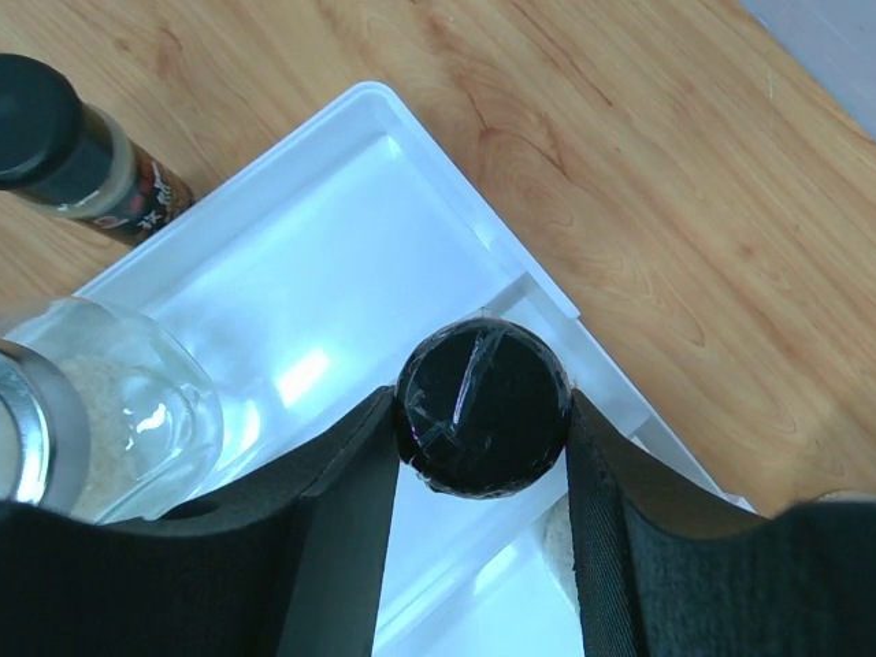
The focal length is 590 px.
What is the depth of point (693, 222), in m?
0.297
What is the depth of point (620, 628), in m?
0.068
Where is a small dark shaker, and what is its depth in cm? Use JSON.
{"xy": [483, 383], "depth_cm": 13.3}
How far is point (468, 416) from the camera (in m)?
0.131
